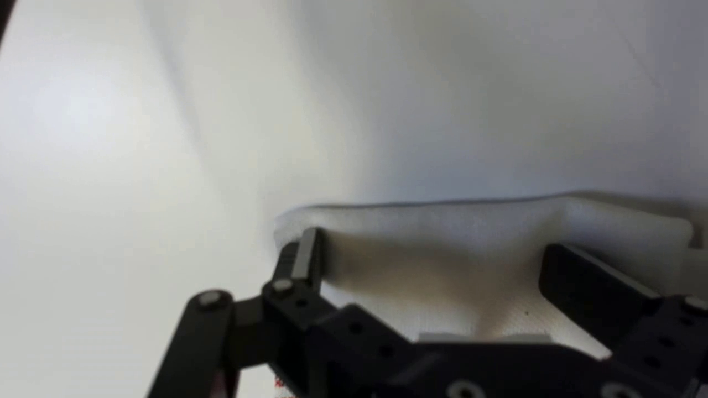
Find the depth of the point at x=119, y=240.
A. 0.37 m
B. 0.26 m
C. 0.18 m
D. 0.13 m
C
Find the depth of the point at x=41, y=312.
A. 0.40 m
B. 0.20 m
B
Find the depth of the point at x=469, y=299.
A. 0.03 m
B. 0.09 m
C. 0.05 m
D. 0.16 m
D
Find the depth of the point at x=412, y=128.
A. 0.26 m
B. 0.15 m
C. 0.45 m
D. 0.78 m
B
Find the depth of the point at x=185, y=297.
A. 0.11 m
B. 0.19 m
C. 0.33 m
B
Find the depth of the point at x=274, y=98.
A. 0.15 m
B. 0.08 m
A
